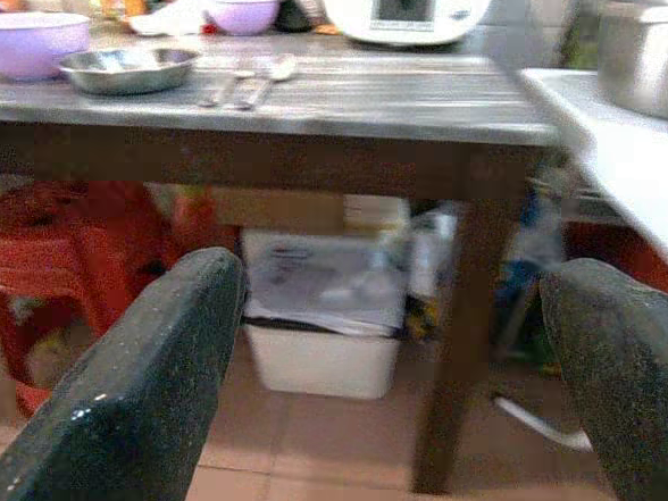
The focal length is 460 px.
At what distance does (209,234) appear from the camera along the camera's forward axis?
3.779ft

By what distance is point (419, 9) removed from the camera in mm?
748

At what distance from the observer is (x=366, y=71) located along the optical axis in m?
0.634

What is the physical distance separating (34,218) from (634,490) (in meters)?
0.971

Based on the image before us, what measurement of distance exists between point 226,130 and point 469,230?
11.26 inches

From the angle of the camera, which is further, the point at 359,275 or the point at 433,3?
the point at 359,275

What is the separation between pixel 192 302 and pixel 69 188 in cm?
98.0

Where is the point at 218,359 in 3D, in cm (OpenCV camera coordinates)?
(-2.1, 2.0, 8.6)

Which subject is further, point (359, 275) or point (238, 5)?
point (359, 275)

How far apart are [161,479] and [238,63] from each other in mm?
685

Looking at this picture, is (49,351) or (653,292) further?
(49,351)

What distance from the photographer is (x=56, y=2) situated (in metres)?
0.951

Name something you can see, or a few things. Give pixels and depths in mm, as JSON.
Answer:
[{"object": "white rice cooker", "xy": [406, 6], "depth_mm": 752}]

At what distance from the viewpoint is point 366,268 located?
100.0cm

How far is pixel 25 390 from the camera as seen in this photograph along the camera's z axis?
36.17 inches

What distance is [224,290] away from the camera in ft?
0.292

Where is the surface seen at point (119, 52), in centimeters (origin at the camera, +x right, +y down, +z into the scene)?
(-27.3, -25.2, 58.7)

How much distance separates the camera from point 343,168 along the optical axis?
1.634ft
